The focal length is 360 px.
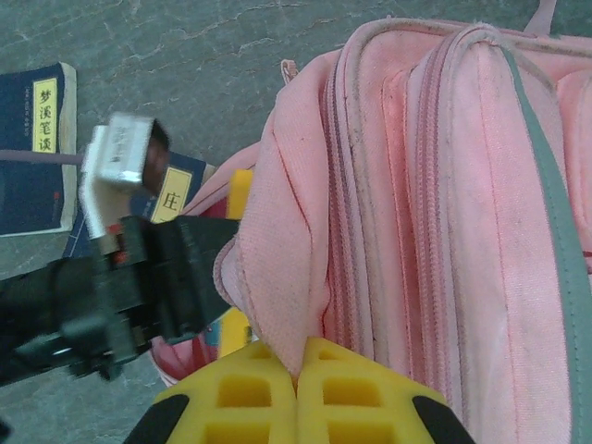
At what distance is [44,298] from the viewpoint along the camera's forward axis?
0.598ft

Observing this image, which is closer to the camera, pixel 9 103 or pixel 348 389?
pixel 348 389

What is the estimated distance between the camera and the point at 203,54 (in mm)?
395

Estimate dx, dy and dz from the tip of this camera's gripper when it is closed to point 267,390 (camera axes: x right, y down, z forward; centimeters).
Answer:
(-0.7, -0.2, -2.4)

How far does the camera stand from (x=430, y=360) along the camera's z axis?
0.381 ft

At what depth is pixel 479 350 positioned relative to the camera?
112 mm

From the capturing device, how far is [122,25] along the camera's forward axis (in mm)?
408

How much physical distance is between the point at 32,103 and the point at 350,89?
1.416 feet

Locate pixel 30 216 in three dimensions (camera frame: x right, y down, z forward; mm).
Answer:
(-289, -2, 385)

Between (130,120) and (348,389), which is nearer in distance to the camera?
(348,389)

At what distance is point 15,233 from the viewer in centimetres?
38.7

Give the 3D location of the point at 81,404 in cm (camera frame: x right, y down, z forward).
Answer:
(-22.6, 19.2, 37.1)

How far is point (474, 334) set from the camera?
0.368ft

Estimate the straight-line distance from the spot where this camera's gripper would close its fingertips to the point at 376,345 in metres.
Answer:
0.032

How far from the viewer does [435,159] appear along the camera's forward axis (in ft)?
0.384

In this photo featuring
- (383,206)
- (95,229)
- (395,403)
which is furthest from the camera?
(95,229)

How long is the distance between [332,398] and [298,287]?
0.025 meters

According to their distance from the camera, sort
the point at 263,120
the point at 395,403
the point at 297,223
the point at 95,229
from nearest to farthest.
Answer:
1. the point at 395,403
2. the point at 297,223
3. the point at 95,229
4. the point at 263,120

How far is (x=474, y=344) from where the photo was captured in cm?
11.2

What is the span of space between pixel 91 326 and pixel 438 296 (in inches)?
6.59

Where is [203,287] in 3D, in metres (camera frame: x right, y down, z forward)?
(-0.049, 0.035, 0.183)

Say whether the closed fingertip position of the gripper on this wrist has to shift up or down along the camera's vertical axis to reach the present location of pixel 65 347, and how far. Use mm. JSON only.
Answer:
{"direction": "down", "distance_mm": 31}

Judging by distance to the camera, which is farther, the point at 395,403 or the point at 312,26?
the point at 312,26

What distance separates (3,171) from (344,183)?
0.446 m

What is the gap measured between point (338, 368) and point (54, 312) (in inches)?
6.73

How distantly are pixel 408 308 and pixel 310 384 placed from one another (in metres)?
0.062

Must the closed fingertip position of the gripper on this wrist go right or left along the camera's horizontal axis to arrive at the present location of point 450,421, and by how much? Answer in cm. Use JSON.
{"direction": "right", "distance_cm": 2.4}
